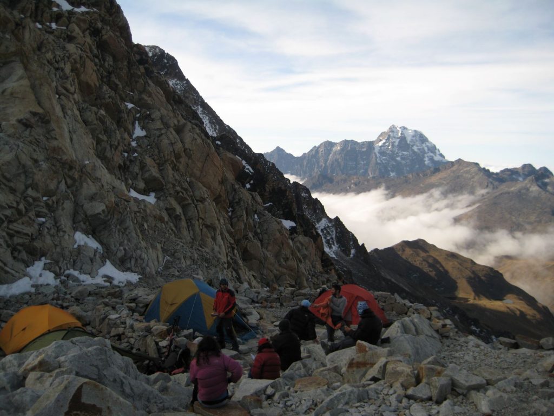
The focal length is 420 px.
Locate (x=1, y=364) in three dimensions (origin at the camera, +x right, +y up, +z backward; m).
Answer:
(-5.32, -3.02, -8.18)

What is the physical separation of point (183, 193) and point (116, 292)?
16158mm

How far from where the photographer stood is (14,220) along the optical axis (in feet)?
61.4

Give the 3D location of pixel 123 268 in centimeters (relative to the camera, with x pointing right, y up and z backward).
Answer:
(-798, -316, -2192)

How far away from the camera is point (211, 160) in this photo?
4041 centimetres

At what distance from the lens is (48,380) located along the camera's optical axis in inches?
268

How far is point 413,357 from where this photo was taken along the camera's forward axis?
461 inches

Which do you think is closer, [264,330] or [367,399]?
[367,399]

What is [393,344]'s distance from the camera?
39.7ft

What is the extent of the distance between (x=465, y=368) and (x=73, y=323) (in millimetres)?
12307

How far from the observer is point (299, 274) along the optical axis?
52531 millimetres

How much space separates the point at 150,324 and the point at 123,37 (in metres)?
33.9

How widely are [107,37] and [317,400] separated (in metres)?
35.0

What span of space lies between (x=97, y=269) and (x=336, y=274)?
5536cm

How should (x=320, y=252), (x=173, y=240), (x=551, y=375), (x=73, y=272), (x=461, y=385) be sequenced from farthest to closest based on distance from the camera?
(x=320, y=252) > (x=173, y=240) > (x=73, y=272) > (x=551, y=375) > (x=461, y=385)

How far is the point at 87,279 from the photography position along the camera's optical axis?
19422mm

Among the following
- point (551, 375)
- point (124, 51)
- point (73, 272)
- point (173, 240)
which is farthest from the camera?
point (124, 51)

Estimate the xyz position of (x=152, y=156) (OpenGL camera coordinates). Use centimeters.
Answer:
(-983, 403, -3331)

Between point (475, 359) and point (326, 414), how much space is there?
8.22 m

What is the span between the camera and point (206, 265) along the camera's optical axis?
29438 millimetres

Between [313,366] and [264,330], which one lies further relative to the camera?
[264,330]

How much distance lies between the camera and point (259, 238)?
49.0m

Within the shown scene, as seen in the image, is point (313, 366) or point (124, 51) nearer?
point (313, 366)
